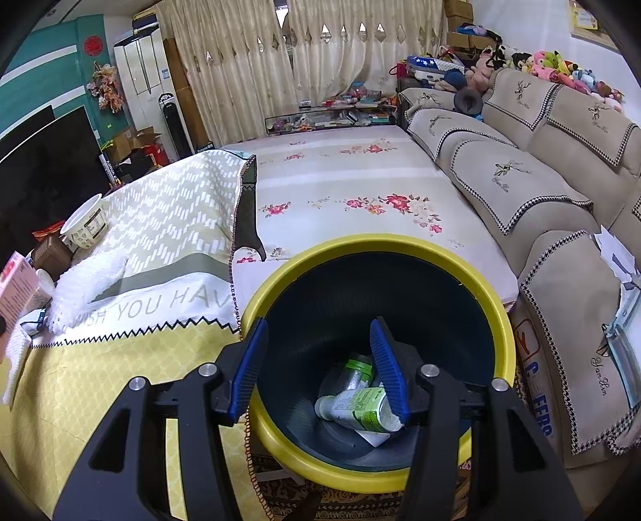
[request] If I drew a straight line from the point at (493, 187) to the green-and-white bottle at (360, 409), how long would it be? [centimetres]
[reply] 93.8
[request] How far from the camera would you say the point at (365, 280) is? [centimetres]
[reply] 26.4
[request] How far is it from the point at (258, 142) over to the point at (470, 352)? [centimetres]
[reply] 232.6
